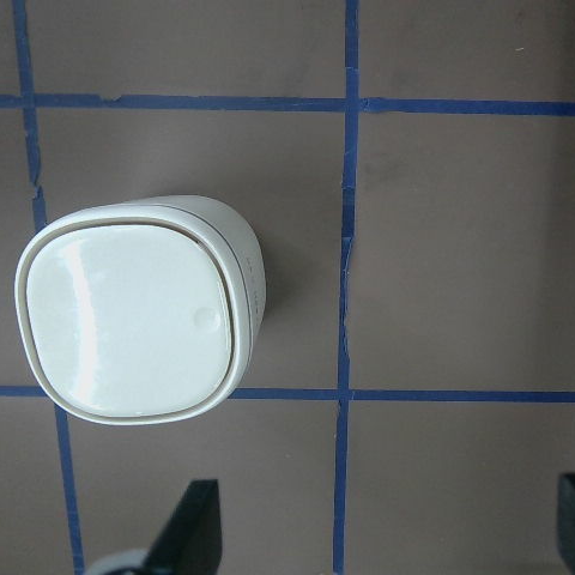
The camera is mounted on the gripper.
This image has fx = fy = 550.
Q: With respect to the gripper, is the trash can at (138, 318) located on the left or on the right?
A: left
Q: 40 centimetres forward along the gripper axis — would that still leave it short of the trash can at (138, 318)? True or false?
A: false
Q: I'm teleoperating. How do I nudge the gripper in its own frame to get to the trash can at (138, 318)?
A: left: 13.1 centimetres, up: 2.6 centimetres, forward: 16.2 centimetres
